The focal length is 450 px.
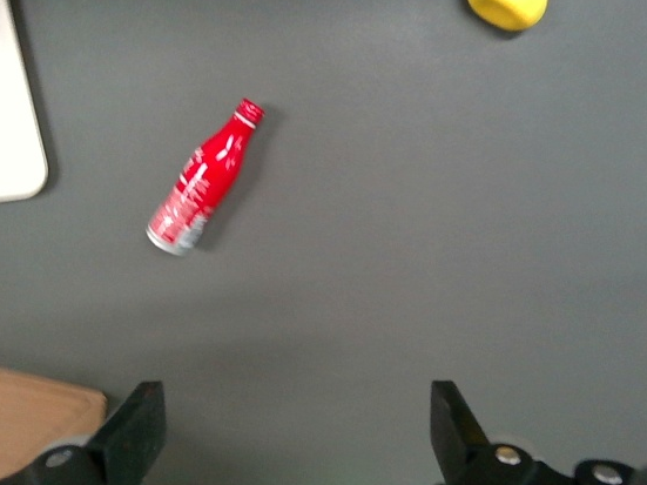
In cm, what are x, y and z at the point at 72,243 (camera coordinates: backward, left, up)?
(-54.8, 30.7, -0.1)

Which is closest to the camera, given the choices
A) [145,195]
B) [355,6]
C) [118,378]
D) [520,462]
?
[520,462]

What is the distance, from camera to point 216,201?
0.497 m

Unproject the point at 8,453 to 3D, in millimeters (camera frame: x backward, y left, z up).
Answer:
(-461, 322, -217)

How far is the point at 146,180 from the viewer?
1.744 feet

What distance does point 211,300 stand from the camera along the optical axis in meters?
0.561

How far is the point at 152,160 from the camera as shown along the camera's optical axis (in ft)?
1.727

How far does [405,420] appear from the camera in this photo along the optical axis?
1.951 feet

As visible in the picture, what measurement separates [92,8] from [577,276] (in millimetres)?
645

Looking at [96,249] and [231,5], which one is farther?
[96,249]

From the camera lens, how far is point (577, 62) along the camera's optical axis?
19.70 inches

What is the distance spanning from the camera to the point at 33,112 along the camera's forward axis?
51.4 centimetres

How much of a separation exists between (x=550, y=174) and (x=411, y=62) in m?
0.208

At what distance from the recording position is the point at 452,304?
561 millimetres

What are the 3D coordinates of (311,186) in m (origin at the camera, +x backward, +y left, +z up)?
(-0.531, 0.014, 0.066)

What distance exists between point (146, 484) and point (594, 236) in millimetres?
666

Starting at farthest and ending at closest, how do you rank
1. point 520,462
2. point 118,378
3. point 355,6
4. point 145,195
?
point 118,378 → point 145,195 → point 355,6 → point 520,462

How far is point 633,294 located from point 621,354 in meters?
0.080

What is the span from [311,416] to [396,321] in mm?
170

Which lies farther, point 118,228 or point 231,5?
point 118,228

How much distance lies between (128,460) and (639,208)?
1.985 feet

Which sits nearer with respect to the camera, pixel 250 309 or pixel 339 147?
pixel 339 147

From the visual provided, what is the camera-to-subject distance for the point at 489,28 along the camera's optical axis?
493 mm
